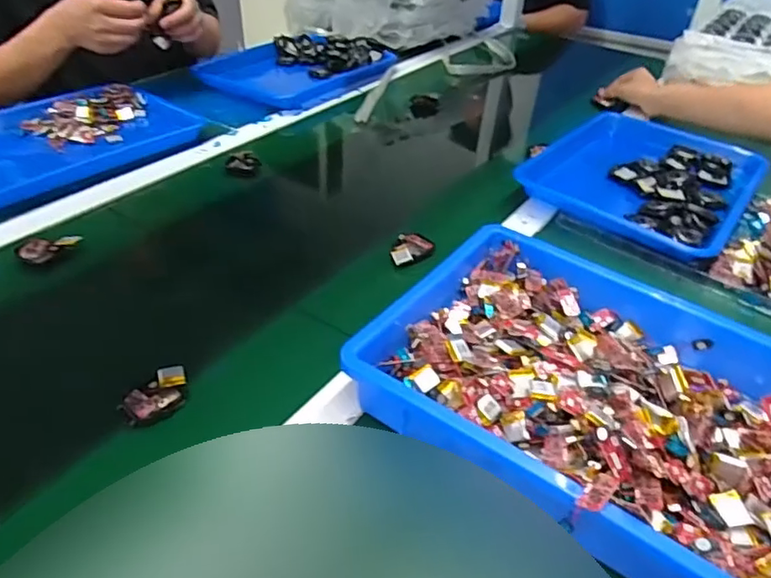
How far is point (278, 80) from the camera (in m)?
1.065
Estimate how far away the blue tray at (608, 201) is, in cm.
76.4
